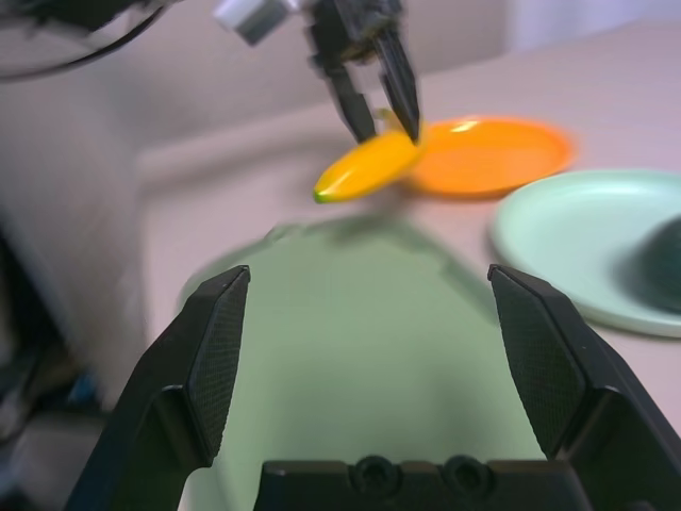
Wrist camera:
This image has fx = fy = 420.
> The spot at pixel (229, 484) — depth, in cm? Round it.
About 22 centimeters from the camera.
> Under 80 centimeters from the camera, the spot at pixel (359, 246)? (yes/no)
yes
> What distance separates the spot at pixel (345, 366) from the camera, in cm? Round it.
27 centimeters.
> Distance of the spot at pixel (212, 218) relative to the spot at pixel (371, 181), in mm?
Best guess: 218 millimeters.
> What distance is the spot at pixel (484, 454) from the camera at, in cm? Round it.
Maybe 21 centimeters.
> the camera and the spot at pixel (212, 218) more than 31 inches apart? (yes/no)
no
